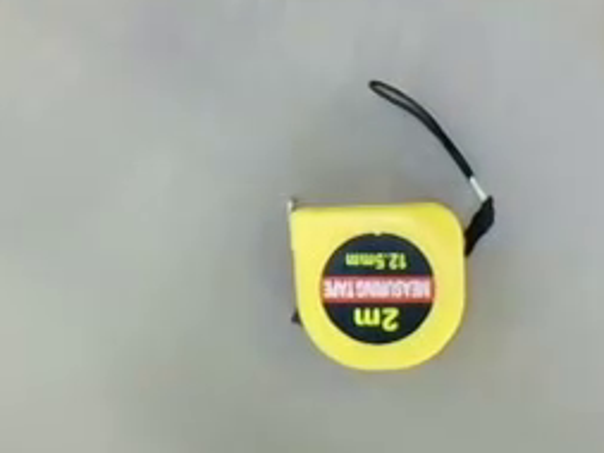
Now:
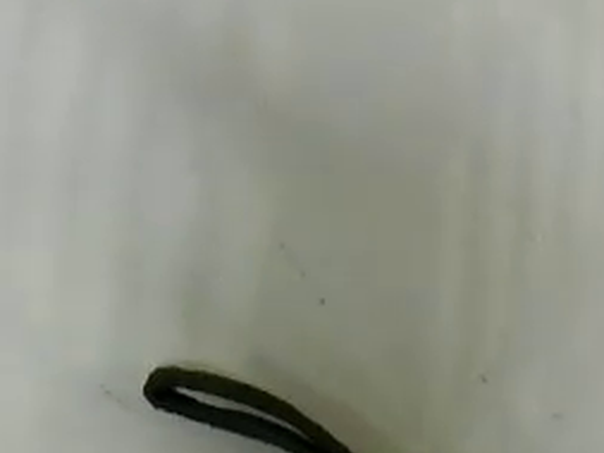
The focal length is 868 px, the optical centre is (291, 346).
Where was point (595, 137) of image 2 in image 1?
[551, 9]
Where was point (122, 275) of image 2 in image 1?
[342, 56]
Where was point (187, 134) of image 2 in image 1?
out of view
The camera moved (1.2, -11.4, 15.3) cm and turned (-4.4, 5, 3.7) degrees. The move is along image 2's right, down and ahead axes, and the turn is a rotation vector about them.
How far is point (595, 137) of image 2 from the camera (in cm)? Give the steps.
Same point in image 1: (551, 9)
Lens distortion: too large to triangulate
Depth by eye ≈ 12.8 cm
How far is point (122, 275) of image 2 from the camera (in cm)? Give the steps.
Same point in image 1: (342, 56)
Lens distortion: too large to triangulate
Depth by eye ≈ 13.4 cm
